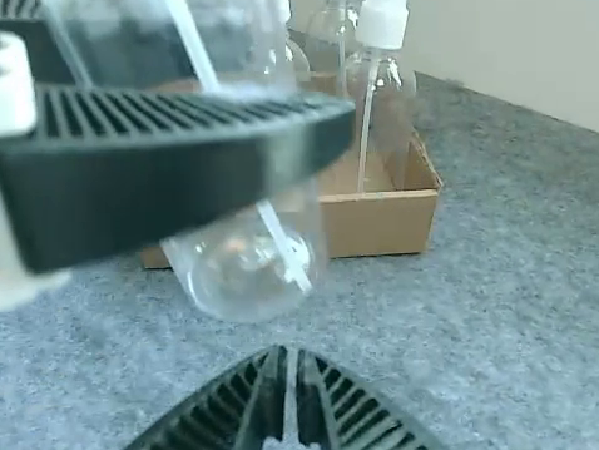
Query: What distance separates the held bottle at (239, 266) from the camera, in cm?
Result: approx. 13.3 cm
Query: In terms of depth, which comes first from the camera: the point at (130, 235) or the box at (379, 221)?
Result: the point at (130, 235)
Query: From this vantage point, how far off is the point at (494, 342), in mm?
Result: approx. 260 mm
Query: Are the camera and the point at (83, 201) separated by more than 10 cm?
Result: no
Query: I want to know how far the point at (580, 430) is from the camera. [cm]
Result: approx. 22.4 cm
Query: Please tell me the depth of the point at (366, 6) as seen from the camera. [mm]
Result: approx. 261 mm
